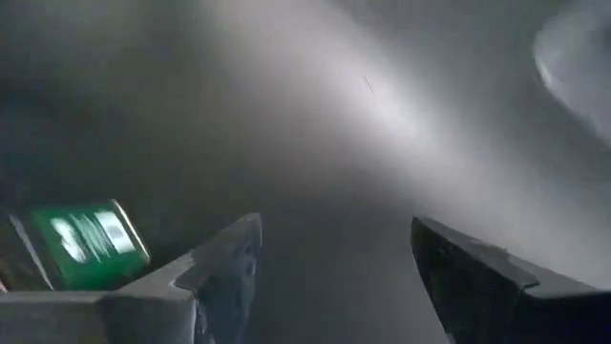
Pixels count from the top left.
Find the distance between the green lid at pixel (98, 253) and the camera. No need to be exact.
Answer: Approx. 23 centimeters.
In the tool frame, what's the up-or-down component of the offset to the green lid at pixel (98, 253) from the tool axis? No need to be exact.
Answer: Down: 8 centimeters.
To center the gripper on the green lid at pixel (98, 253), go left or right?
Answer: Left.
